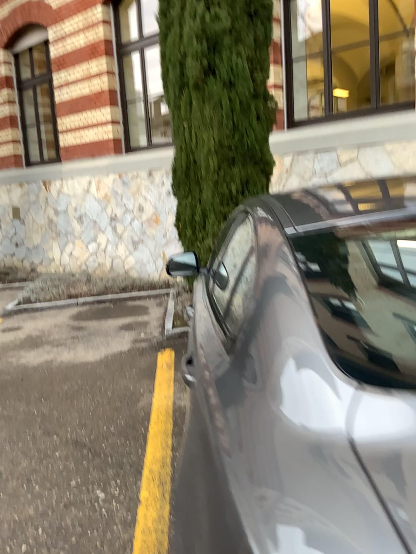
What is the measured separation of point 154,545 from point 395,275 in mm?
1580

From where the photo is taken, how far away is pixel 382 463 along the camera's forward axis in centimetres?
70

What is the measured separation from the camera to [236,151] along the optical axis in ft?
16.1

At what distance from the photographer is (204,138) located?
16.2 feet

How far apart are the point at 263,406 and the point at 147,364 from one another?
11.6ft

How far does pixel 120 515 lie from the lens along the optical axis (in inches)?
93.6

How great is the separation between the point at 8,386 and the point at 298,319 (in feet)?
12.2

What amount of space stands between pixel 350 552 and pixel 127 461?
8.09ft

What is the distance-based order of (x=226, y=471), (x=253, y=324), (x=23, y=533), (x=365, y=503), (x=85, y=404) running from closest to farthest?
1. (x=365, y=503)
2. (x=226, y=471)
3. (x=253, y=324)
4. (x=23, y=533)
5. (x=85, y=404)

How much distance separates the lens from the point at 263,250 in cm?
146

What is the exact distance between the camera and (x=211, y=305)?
1751 millimetres

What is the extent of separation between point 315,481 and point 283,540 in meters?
0.09

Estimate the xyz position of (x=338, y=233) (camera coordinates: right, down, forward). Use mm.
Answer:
(324, -109, 1298)

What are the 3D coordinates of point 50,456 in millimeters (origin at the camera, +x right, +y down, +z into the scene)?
(-885, 1009, 2998)

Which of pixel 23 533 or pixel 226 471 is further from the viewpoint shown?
pixel 23 533

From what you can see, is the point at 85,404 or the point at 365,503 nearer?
the point at 365,503

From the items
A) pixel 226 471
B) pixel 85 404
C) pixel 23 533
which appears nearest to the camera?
pixel 226 471

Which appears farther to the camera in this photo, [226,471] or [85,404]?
[85,404]

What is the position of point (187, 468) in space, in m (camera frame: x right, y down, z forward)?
(-0.05, 0.44, 1.22)

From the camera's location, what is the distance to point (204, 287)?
2025mm

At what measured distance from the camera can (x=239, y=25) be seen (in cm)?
473

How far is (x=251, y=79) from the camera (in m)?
4.78

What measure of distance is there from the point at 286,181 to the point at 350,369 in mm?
1058
